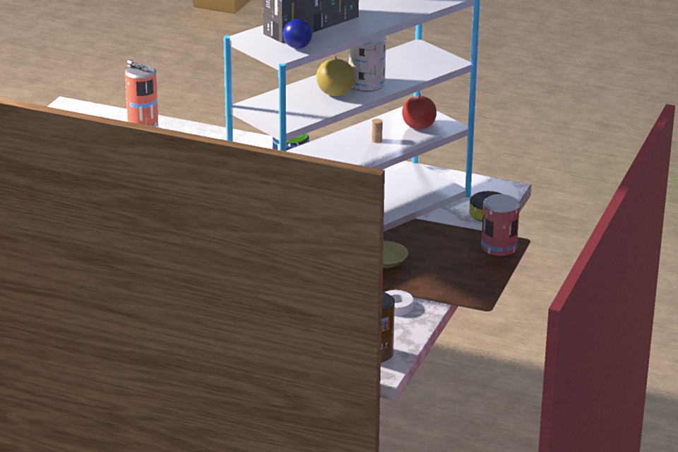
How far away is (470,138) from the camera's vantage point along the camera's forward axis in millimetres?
4094

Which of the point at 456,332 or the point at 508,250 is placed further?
the point at 456,332

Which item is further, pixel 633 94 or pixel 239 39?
pixel 633 94

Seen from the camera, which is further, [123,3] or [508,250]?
[123,3]

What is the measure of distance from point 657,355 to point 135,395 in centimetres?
180.0

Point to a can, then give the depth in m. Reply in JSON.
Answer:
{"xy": [141, 95], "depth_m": 4.053}

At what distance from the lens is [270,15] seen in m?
3.732

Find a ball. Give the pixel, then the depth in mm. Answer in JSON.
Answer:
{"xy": [297, 34], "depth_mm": 3674}

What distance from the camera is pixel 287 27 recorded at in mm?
3684

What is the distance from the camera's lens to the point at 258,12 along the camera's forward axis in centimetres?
686.2

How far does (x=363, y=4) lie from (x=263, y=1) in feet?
0.855

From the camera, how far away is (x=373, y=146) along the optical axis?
13.151 ft

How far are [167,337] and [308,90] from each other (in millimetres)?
675

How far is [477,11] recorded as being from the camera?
395.2cm

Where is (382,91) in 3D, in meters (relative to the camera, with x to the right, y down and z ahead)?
(0.088, -0.272, 3.895)

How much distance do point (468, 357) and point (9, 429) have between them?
1.522 m

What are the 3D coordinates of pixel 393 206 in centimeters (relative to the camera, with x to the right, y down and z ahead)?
(11.6, -4.1, 409.2)

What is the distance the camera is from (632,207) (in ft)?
12.367

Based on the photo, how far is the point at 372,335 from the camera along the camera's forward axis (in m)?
3.313
